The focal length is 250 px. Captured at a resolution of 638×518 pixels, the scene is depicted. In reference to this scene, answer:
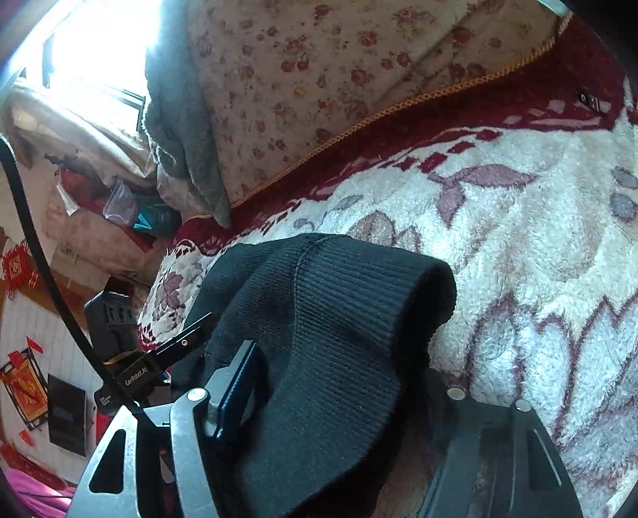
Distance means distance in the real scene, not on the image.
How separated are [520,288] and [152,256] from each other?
1819 millimetres

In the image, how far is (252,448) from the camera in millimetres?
71

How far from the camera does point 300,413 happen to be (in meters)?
0.074

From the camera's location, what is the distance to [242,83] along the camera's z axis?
1.083ft

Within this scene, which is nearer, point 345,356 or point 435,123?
point 345,356

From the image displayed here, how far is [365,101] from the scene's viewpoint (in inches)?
10.13

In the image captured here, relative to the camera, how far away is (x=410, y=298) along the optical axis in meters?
0.062

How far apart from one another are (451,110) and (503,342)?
250 millimetres

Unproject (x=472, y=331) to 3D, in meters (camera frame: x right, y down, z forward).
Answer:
(0.068, 0.021, 0.094)

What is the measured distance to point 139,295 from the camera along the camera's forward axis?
4.542 feet

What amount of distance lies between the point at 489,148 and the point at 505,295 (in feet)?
0.406

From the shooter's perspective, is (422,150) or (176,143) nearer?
(422,150)

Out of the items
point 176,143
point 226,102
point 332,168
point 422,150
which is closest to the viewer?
point 422,150

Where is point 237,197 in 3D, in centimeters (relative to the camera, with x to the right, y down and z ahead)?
(-20.8, -21.3, 55.8)

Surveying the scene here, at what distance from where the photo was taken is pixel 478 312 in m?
0.095

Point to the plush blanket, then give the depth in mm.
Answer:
[518, 259], 90 mm

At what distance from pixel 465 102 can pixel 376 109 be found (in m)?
0.121

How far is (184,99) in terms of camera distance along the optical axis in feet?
1.265
